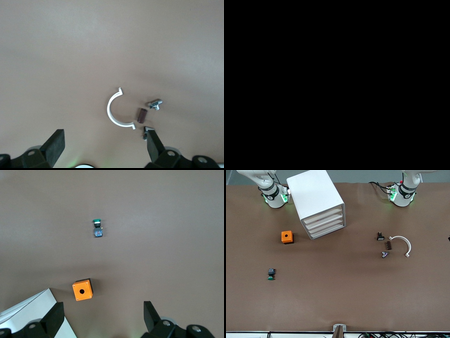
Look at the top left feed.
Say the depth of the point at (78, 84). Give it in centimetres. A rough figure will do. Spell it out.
sixty-two centimetres
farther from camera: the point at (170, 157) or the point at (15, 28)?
the point at (15, 28)
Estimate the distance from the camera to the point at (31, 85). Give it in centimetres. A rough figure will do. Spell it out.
sixty-four centimetres
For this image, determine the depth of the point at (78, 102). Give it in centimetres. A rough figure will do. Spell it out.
sixty-four centimetres
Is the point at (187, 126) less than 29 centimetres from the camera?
no
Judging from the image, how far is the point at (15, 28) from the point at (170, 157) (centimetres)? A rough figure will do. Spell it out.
seventy-two centimetres
